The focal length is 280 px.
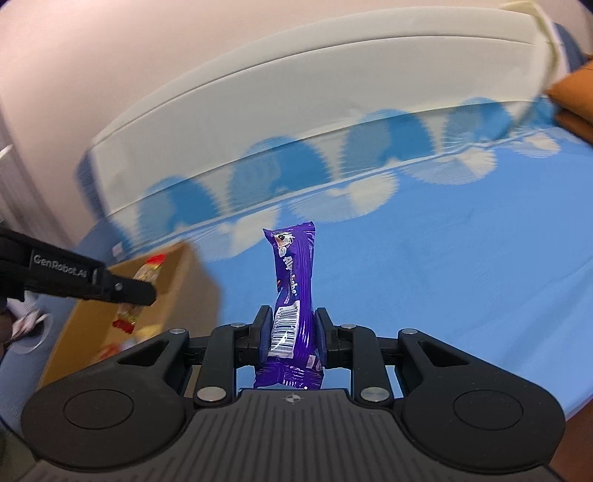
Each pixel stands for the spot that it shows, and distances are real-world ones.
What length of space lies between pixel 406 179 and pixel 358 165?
0.418 feet

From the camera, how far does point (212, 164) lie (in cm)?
65.9

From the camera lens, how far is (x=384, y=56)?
53.8cm

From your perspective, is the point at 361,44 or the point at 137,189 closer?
the point at 361,44

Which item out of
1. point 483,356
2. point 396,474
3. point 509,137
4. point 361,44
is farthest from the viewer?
point 509,137

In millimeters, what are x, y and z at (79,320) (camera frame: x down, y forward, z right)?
(147, 424, -437)

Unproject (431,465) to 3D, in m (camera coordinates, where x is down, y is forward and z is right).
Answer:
(0.038, 0.033, 0.024)

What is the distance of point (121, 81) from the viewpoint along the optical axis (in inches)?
25.25

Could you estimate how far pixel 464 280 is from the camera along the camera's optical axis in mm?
355

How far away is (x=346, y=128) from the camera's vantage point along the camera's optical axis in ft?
2.049

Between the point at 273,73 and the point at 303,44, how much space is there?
10.8 centimetres

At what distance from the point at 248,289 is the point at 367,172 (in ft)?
1.357

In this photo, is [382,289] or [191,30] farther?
[191,30]

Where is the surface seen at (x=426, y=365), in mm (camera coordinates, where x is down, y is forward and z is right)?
(33, 66, 37)

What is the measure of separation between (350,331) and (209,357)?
49mm

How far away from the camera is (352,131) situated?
24.75 inches

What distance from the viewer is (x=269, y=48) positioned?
0.540m

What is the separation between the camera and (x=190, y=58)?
63.4cm

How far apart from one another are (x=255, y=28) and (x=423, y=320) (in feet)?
2.694

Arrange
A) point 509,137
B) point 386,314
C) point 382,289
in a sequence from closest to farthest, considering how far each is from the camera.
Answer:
point 386,314 → point 382,289 → point 509,137

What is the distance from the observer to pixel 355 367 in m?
0.069

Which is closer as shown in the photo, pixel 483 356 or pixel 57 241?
pixel 483 356

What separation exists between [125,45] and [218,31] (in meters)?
0.315
